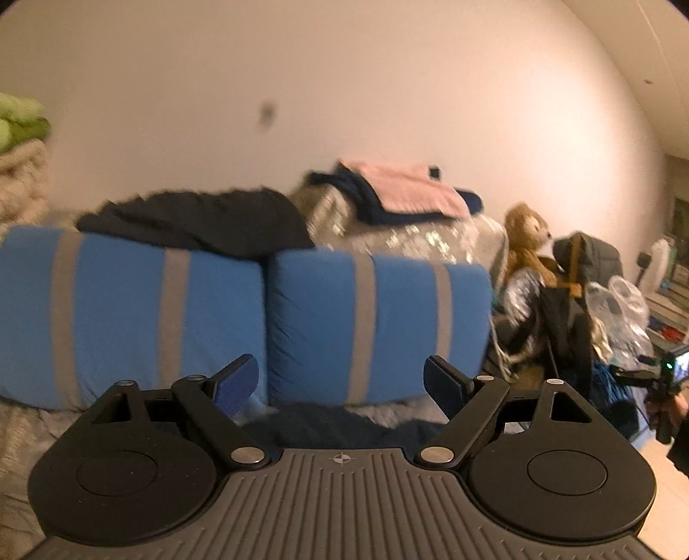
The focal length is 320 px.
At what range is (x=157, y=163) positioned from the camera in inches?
26.36

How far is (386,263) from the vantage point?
0.683 meters

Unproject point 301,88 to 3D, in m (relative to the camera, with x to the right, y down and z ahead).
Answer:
(-0.106, -0.536, 0.733)

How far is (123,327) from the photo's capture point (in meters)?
0.431

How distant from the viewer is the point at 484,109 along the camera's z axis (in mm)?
948

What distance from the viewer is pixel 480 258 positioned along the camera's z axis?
90.2cm

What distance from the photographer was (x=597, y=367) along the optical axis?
0.624 meters

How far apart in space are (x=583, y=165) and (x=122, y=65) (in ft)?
6.692

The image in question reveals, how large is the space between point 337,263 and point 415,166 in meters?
0.510

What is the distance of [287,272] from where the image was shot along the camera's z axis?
58.9 centimetres

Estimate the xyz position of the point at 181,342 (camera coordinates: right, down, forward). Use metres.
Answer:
(-0.269, 0.092, 0.486)

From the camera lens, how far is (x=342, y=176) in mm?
744

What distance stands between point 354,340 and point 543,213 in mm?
1191

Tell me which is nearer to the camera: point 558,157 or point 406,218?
point 406,218

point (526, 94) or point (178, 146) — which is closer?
point (178, 146)

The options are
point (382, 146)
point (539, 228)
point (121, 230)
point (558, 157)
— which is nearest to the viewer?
point (121, 230)

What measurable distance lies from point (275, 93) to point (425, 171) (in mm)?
507

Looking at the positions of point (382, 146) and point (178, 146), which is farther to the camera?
point (382, 146)

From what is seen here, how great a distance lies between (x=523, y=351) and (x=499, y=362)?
0.266 ft

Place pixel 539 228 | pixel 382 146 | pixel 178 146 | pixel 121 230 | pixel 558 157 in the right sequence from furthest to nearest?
pixel 558 157, pixel 539 228, pixel 382 146, pixel 178 146, pixel 121 230

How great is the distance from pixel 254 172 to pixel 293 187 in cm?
11.4

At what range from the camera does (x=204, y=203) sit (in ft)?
1.934

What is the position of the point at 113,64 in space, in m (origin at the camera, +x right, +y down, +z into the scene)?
(-0.591, -0.579, 0.511)
